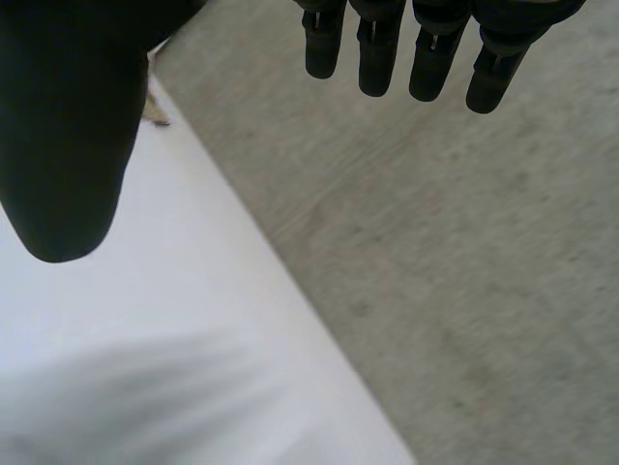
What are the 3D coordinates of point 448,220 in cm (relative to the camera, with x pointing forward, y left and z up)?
(61.9, -23.1, 1.5)

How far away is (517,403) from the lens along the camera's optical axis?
1.781 feet

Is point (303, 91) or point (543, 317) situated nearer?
point (543, 317)

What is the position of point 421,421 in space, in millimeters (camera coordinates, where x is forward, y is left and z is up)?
(588, -179, -299)

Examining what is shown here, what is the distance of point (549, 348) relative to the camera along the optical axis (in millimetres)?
538

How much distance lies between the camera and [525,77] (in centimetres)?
60.7

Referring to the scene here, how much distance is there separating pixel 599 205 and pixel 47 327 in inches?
26.24

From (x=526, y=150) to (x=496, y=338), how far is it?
293 millimetres

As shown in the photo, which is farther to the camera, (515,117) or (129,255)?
(515,117)

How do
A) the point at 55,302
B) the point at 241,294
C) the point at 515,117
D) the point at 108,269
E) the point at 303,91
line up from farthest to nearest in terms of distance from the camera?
the point at 303,91 → the point at 515,117 → the point at 241,294 → the point at 108,269 → the point at 55,302

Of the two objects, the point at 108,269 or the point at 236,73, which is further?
the point at 236,73

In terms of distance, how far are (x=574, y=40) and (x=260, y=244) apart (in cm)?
60.4

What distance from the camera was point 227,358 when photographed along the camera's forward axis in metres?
0.373

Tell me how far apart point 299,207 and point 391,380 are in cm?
34.1

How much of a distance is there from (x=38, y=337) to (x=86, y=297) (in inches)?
2.08

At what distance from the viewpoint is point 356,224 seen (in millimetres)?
678

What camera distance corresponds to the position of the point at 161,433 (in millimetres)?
256

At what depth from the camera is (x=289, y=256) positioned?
719 mm

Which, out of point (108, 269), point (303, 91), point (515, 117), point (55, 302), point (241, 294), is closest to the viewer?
point (55, 302)

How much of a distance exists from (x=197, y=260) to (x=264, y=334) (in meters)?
0.122

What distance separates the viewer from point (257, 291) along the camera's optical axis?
21.34 inches

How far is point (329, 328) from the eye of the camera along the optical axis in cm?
66.6

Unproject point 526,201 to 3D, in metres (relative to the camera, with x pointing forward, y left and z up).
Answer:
(0.579, -0.337, 0.042)
